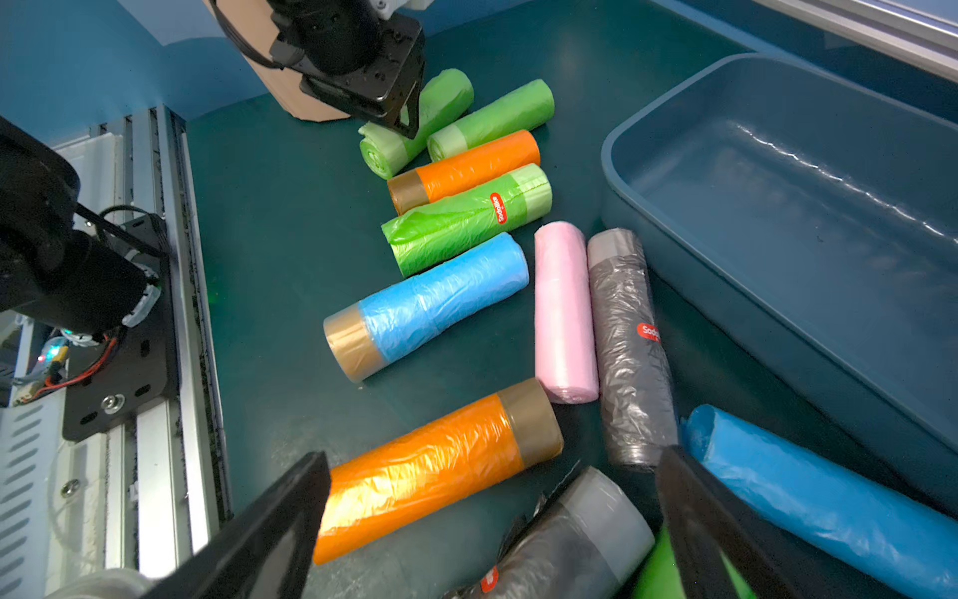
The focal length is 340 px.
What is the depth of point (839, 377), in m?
0.192
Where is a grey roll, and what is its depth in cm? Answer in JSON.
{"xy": [640, 423], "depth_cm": 19.6}
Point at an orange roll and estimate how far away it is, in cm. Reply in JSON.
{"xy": [447, 177], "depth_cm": 31.3}
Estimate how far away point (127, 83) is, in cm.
43.6
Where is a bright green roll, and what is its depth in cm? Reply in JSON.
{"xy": [444, 227], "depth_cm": 27.9}
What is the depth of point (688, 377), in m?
0.248
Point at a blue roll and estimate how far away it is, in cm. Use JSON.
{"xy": [859, 520], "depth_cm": 16.9}
